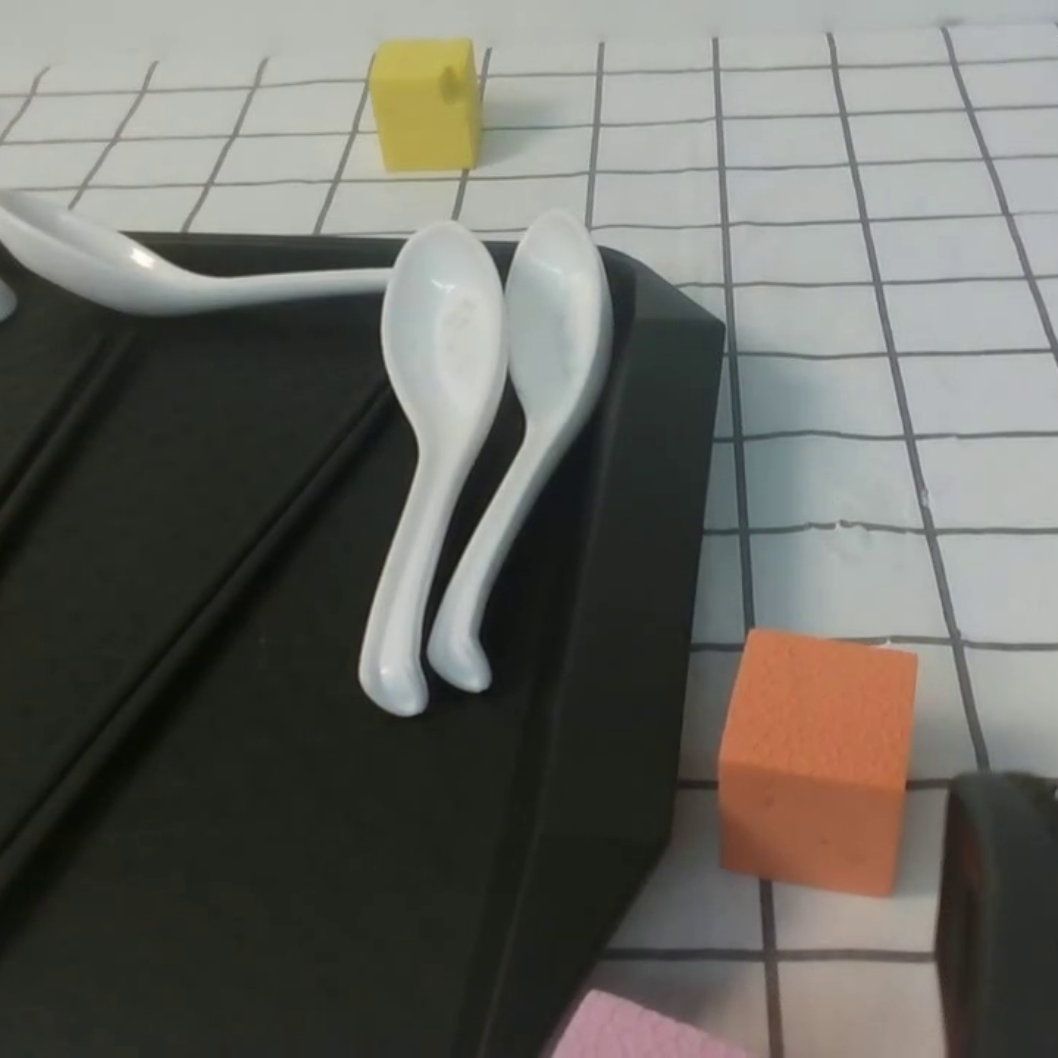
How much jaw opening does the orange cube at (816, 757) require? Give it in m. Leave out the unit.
0.037
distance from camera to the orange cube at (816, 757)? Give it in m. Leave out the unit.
0.269
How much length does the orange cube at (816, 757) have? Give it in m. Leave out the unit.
0.053
